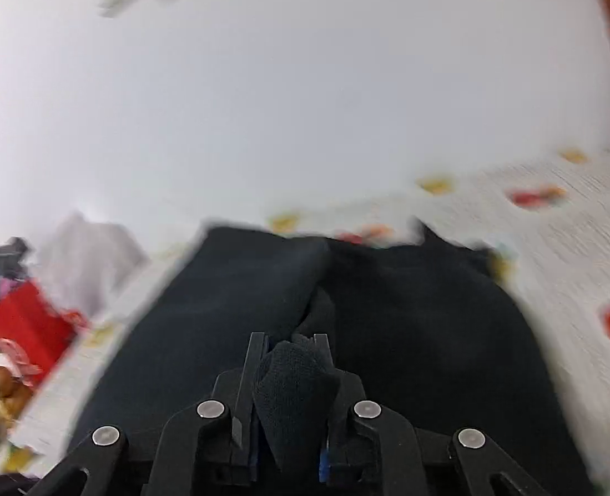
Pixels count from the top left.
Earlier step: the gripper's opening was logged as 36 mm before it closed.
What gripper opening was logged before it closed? 36 mm
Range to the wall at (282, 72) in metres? about 0.474 meters
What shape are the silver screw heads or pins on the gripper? They are round.
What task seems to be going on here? The gripper seems to be picking up or folding a piece of dark fabric.
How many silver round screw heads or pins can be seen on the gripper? There are four of them.
